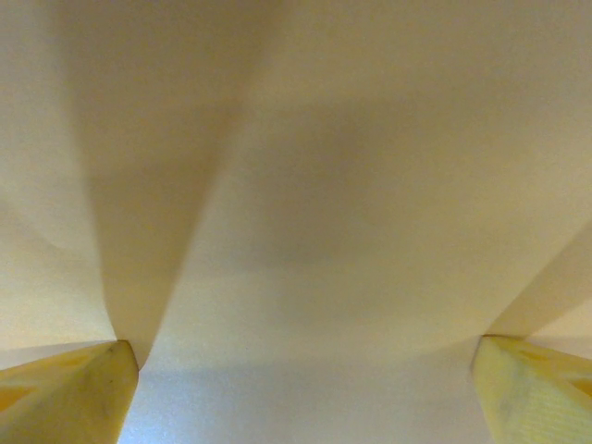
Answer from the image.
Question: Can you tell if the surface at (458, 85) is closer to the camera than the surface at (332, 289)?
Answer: yes

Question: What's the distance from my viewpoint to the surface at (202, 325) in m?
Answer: 0.089 m

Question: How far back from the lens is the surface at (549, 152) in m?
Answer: 0.068 m

